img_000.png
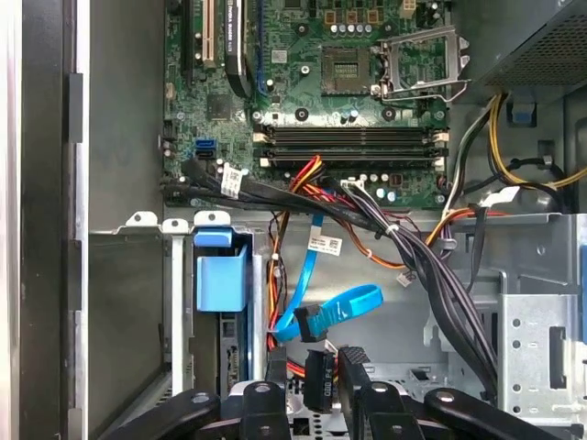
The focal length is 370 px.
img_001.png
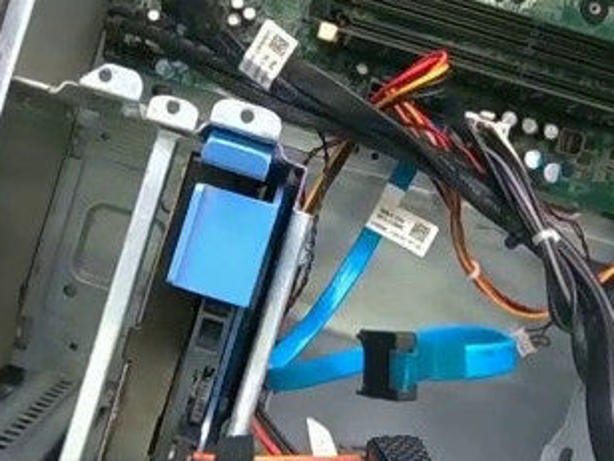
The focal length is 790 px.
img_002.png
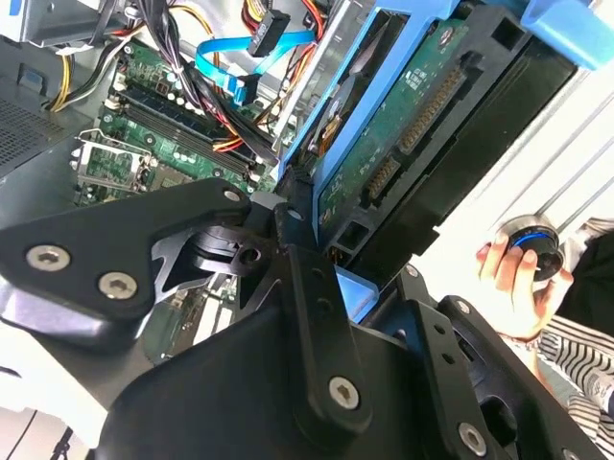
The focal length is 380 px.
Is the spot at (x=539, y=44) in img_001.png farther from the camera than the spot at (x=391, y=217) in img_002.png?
yes
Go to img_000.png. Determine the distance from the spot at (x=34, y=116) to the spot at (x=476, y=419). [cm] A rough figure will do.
20
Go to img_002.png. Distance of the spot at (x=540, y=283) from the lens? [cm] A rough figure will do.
45
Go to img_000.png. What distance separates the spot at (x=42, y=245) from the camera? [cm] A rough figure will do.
16
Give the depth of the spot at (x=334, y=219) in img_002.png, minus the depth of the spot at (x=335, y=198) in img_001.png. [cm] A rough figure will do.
-23
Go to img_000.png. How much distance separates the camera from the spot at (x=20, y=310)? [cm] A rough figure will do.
16
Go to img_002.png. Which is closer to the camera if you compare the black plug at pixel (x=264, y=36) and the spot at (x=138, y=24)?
black plug at pixel (x=264, y=36)
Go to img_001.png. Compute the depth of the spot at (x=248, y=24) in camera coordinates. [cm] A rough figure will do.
33
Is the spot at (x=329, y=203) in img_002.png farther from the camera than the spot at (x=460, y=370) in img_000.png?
no
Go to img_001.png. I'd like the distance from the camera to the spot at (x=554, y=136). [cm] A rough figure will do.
33
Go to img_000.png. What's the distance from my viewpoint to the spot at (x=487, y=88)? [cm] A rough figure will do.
29
